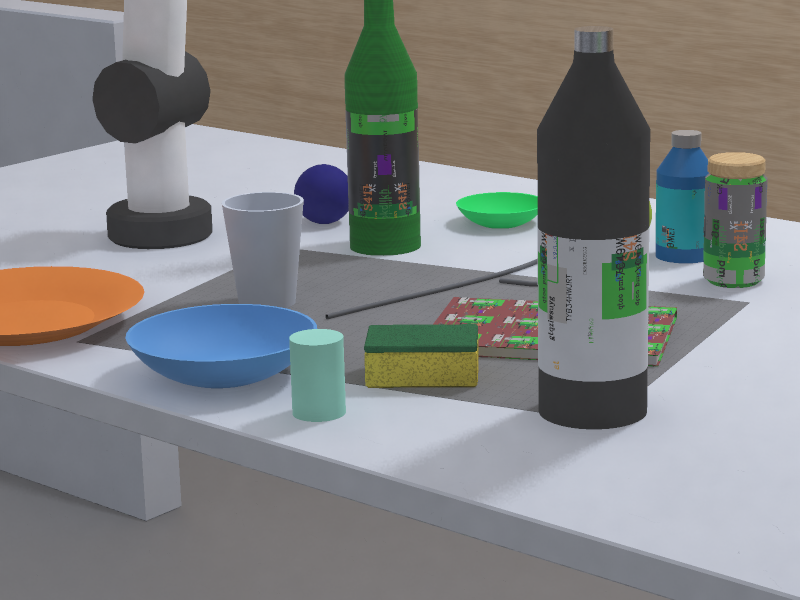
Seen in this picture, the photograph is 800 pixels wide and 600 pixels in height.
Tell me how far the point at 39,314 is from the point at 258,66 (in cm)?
364.9

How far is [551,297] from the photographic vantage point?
156.6cm

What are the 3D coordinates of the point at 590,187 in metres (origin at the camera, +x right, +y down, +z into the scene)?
(0.145, -0.086, 1.523)

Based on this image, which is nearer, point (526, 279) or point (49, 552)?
point (526, 279)

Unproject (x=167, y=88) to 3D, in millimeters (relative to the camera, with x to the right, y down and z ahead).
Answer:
(-245, -223, 2105)

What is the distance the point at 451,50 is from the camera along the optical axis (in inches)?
197.35

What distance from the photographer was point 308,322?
1748 mm

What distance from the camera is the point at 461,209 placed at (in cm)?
218.8

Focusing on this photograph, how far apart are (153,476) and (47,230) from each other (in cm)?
147.1

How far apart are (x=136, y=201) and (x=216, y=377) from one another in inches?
21.37

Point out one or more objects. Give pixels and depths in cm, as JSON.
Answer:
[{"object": "cylinder", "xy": [317, 375], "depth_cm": 160.1}, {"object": "jar", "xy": [735, 220], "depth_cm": 192.4}]

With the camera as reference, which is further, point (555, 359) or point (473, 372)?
point (473, 372)

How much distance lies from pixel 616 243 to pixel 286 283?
1.524 ft

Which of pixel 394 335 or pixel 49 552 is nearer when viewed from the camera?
pixel 394 335

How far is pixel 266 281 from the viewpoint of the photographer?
190.1 cm

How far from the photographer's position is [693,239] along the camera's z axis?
2.031 metres

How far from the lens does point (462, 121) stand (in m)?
5.042

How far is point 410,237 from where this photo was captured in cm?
210.2
